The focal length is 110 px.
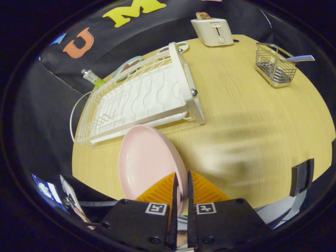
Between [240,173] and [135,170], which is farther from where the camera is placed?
[135,170]

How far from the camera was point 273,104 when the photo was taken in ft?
0.512

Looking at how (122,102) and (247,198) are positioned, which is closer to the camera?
(247,198)

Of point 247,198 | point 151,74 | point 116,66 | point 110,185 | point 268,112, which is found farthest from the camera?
point 116,66

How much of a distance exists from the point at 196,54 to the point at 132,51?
0.511m

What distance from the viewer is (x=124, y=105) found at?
1.142 feet

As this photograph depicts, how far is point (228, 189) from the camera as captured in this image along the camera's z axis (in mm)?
134

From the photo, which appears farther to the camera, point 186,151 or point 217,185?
point 186,151

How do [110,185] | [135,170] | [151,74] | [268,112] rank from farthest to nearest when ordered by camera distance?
[151,74] → [110,185] → [135,170] → [268,112]

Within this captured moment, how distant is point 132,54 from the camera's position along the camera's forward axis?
23.26 inches

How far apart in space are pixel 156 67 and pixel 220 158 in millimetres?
406

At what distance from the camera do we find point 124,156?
24.2cm

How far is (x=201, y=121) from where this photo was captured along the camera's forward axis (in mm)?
189

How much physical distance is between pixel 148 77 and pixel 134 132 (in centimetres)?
24.7

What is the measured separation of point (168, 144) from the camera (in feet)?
0.466

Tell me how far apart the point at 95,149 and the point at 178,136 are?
0.352 metres

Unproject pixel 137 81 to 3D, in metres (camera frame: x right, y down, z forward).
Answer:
(-0.118, -0.185, 0.379)

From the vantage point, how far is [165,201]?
8.1 centimetres

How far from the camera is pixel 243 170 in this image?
0.455 ft

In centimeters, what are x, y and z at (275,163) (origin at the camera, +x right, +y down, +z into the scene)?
(18.3, 7.6, 11.4)

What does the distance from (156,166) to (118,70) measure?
643 mm

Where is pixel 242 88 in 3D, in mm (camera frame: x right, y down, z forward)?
(166, -103, 204)

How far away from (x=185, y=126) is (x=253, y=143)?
13.4 cm
